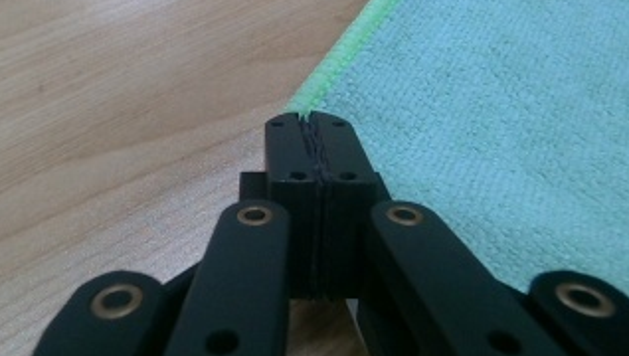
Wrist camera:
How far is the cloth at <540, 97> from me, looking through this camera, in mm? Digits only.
121

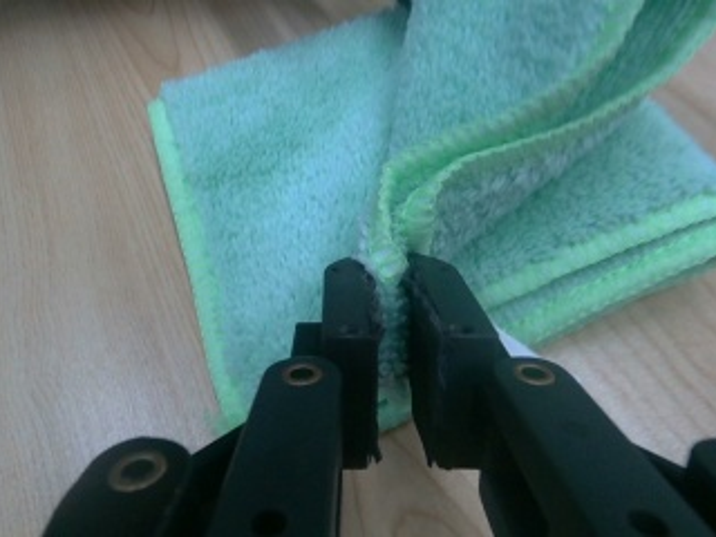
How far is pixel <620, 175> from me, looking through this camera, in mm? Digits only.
103

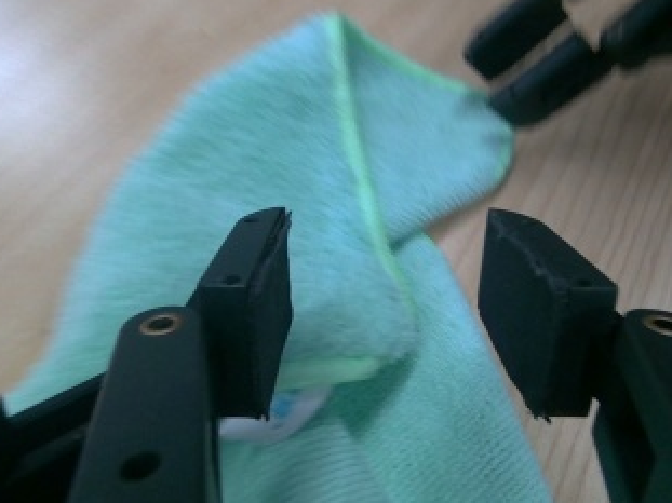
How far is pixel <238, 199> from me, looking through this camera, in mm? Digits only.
180

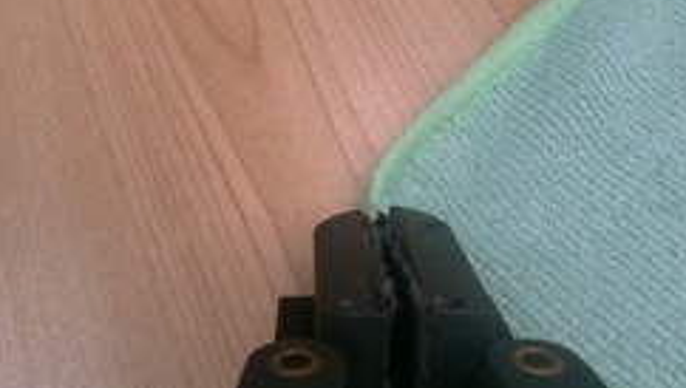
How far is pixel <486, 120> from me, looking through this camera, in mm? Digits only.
130

